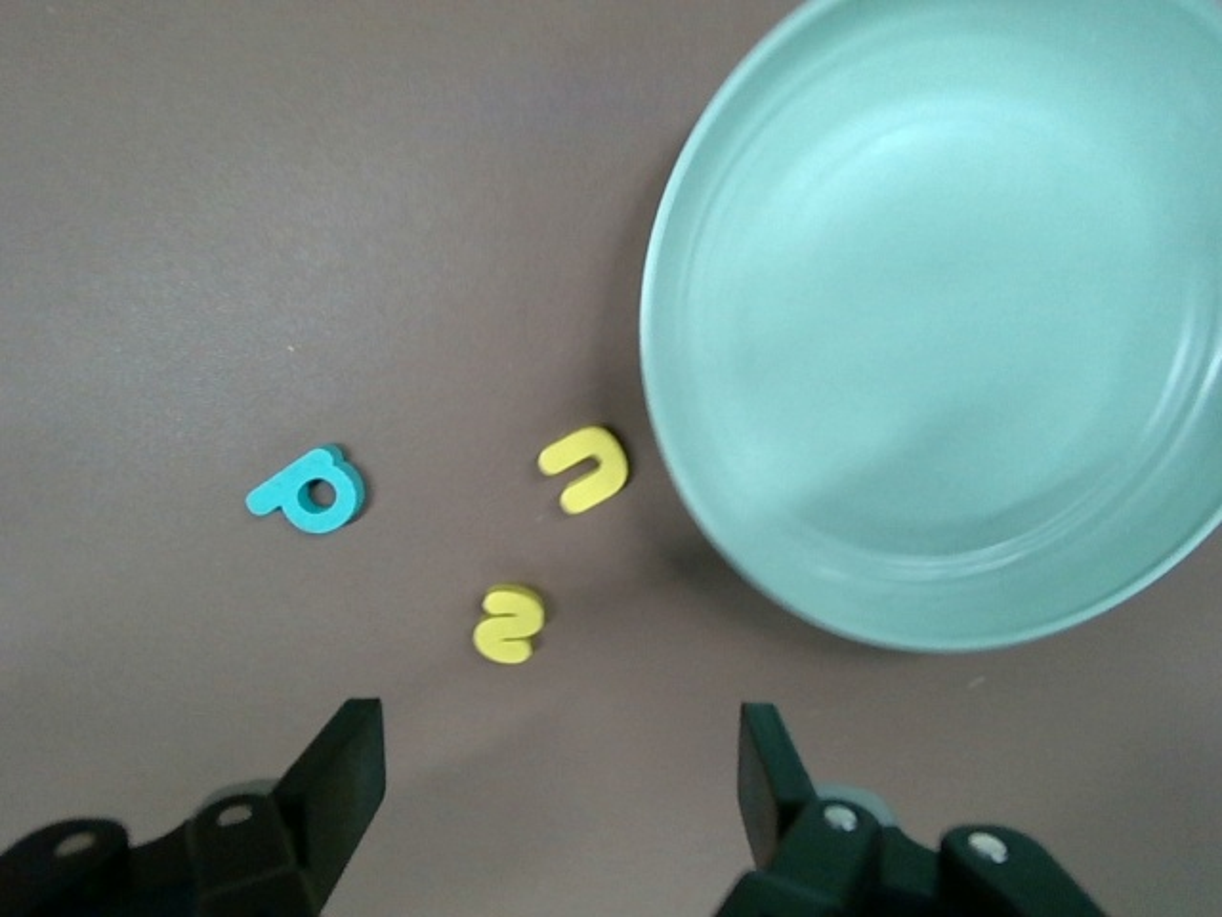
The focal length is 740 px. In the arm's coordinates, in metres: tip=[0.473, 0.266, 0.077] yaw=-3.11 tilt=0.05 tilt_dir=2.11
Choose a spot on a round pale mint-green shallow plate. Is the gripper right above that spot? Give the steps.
Round pale mint-green shallow plate: at (930, 323)
Going straight down, the gripper lands at: (574, 598)
Error right in the image ≈ 0.114 m
Error up in the image ≈ 0.088 m
Image right, in the arm's axes = (cos(yaw), sin(yaw)) = (cos(-3.11), sin(-3.11)) = (-1.000, -0.032)
Image up, in the arm's axes = (-sin(yaw), cos(yaw)) = (0.032, -1.000)
Move = error right × image right + error up × image up = 0.114 × (-1.000, -0.032) + 0.088 × (0.032, -1.000) = (-0.111, -0.092) m
Goal = tip + move = (0.473, 0.266) + (-0.111, -0.092) = (0.362, 0.174) m
Distance to move = √((-0.111)² + (-0.092)²) = 0.144 m
Lined up (within 0.02 m)? 0.144 ≥ 0.02, so no
